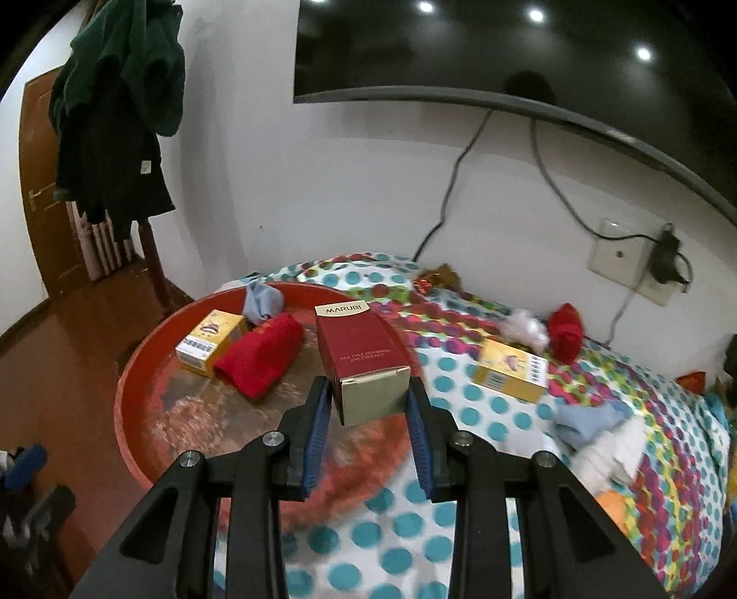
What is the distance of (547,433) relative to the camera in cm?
24.2

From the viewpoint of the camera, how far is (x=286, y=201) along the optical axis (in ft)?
2.021

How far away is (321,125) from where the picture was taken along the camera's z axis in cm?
46.9

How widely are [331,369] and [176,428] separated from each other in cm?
22.9

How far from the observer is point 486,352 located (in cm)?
30.6

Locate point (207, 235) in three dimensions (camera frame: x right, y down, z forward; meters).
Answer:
(-0.590, -0.285, 0.904)

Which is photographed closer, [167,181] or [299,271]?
[299,271]

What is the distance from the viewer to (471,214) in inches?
16.26

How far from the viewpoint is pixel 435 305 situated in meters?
0.422

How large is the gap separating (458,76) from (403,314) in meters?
0.331

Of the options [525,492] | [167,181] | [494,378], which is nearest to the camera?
[525,492]

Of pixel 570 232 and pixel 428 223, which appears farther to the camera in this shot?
pixel 428 223

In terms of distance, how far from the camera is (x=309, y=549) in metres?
0.153

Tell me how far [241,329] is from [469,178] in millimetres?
394

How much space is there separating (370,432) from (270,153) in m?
0.631

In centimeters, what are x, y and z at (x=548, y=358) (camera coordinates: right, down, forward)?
(25.6, 6.5, 33.9)

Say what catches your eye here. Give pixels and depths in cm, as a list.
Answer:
- dotted cloth [369,530]: 17.1 cm

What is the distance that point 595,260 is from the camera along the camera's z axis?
0.322m
